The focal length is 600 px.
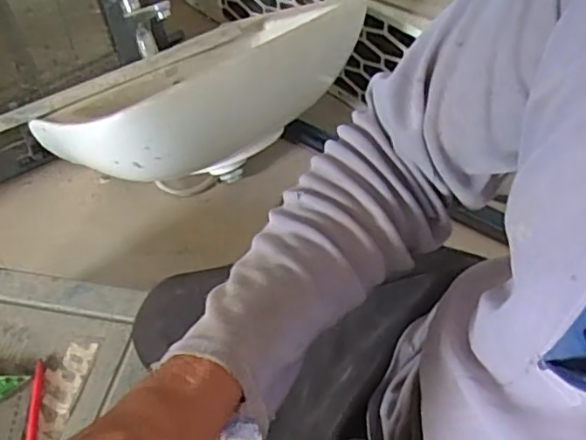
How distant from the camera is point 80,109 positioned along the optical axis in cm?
95.7

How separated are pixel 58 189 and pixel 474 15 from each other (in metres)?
0.91

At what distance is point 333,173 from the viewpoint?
1.227 ft

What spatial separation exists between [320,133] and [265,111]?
28.6cm

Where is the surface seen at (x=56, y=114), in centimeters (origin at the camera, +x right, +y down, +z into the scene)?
(-38.7, -17.0, 96.0)

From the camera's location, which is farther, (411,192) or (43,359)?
(43,359)

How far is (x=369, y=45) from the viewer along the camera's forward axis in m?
1.11

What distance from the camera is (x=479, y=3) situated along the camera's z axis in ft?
1.05

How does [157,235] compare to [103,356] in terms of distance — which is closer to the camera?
[103,356]

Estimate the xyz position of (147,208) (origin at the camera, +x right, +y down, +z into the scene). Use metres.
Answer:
(-0.252, -0.019, 1.010)

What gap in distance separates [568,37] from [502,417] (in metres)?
0.16

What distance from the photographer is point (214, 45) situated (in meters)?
1.09

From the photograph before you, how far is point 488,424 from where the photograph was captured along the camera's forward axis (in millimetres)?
284

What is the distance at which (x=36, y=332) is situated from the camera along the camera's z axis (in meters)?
0.70

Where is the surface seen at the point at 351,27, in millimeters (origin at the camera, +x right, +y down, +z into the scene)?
(83, -290, 963)

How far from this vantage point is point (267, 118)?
92.5cm

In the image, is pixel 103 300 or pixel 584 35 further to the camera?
pixel 103 300

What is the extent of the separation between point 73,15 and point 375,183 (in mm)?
891

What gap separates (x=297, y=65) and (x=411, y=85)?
0.57m

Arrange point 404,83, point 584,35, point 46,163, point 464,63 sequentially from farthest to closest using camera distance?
point 46,163, point 404,83, point 464,63, point 584,35

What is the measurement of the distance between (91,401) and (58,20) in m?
0.72

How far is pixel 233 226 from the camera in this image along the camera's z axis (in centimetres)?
102.7

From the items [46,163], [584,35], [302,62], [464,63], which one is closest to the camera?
[584,35]
